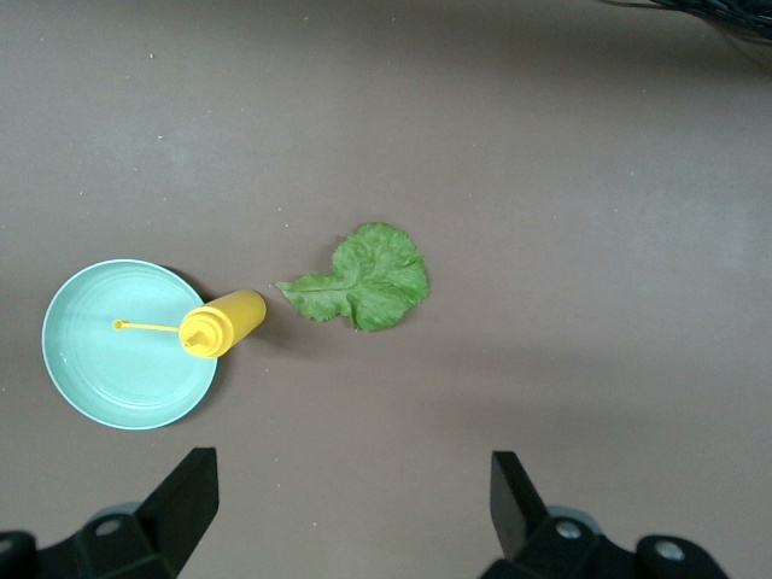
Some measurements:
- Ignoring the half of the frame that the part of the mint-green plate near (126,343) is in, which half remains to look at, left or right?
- Right.
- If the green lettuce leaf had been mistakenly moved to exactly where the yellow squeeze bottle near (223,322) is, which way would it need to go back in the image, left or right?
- Right.
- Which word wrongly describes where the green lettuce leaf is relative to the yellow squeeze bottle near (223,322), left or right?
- Left.
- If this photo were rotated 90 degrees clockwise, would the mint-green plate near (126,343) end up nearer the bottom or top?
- Top.
